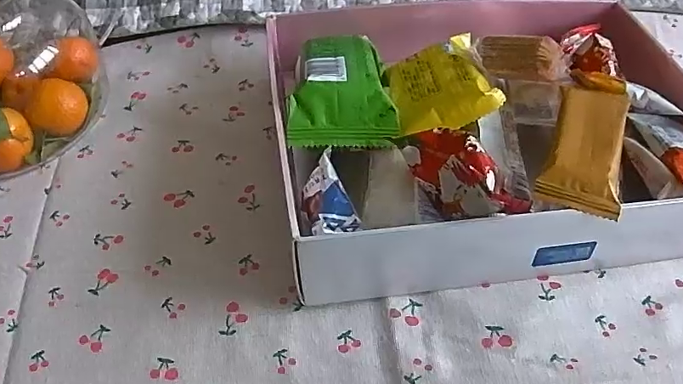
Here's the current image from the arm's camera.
The estimated depth of the snack box from the camera is 26.4cm.
Width-wise, the green pack comes in at 4.6cm.
